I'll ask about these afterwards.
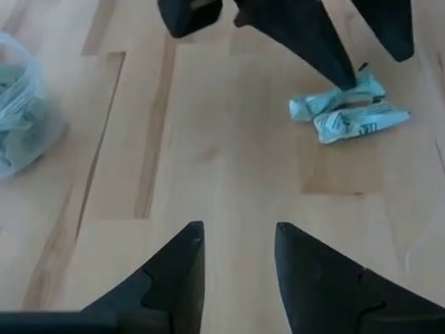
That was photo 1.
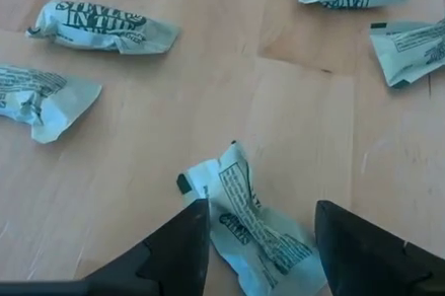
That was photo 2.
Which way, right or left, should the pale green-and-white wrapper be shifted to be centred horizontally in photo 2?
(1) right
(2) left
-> (1)
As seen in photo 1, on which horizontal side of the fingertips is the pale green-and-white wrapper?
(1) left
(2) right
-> (2)
